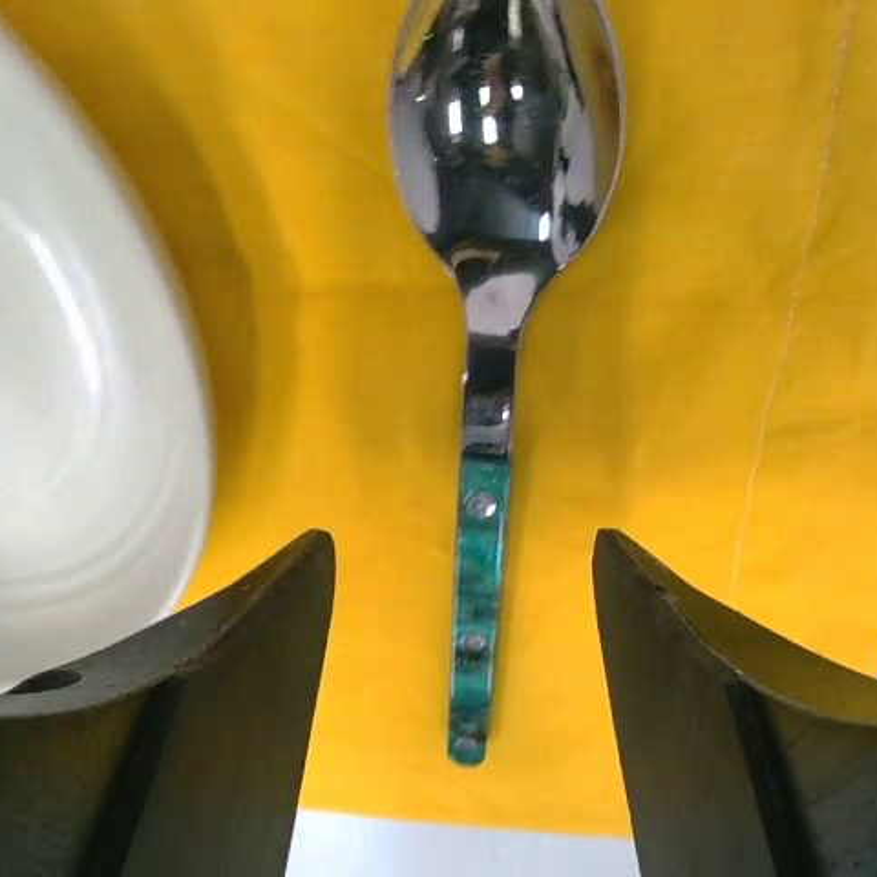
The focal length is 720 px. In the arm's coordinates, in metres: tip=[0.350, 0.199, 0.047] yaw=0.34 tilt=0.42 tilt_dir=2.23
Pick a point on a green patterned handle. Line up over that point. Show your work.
Green patterned handle: pixel (483, 474)
Where the gripper would land: (476, 491)
Offset right in the image: about 0.002 m
Offset up in the image: about 0.005 m
Image right, in the arm's axes = (cos(yaw), sin(yaw)) = (cos(0.34), sin(0.34)) = (0.943, 0.333)
Image up, in the arm's axes = (-sin(yaw), cos(yaw)) = (-0.333, 0.943)
Move = offset right * image right + offset up * image up = 0.002 * (0.943, 0.333) + 0.005 * (-0.333, 0.943) = (0.000, 0.005) m
Target = tip + move = (0.350, 0.199) + (0.000, 0.005) = (0.350, 0.204) m
Distance to move = sqrt(0.000^2 + 0.005^2) = 0.005 m
Lined up before the move (within 0.02 m)? 0.005 < 0.02, so yes
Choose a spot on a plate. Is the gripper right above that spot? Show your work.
Plate: pixel (55, 439)
Where the gripper would land: (476, 491)
Offset right in the image: about -0.109 m
Offset up in the image: about 0.003 m
Image right, in the arm's axes = (cos(yaw), sin(yaw)) = (cos(0.34), sin(0.34)) = (0.943, 0.333)
Image up, in the arm's axes = (-sin(yaw), cos(yaw)) = (-0.333, 0.943)
Move = offset right * image right + offset up * image up = -0.109 * (0.943, 0.333) + 0.003 * (-0.333, 0.943) = (-0.104, -0.033) m
Target = tip + move = (0.350, 0.199) + (-0.104, -0.033) = (0.246, 0.166) m
Distance to move = sqrt((-0.104)^2 + (-0.033)^2) = 0.109 m
Lined up (within 0.02 m)? 0.109 >= 0.02, so no
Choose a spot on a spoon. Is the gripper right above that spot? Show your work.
Spoon: pixel (507, 92)
Where the gripper would land: (476, 491)
Offset right in the image: about 0.007 m
Offset up in the image: about 0.085 m
Image right, in the arm's axes = (cos(yaw), sin(yaw)) = (cos(0.34), sin(0.34)) = (0.943, 0.333)
Image up, in the arm's axes = (-sin(yaw), cos(yaw)) = (-0.333, 0.943)
Move = offset right * image right + offset up * image up = 0.007 * (0.943, 0.333) + 0.085 * (-0.333, 0.943) = (-0.022, 0.082) m
Target = tip + move = (0.350, 0.199) + (-0.022, 0.082) = (0.328, 0.281) m
Distance to move = sqrt((-0.022)^2 + 0.082^2) = 0.085 m
Lined up (within 0.02 m)? 0.085 >= 0.02, so no
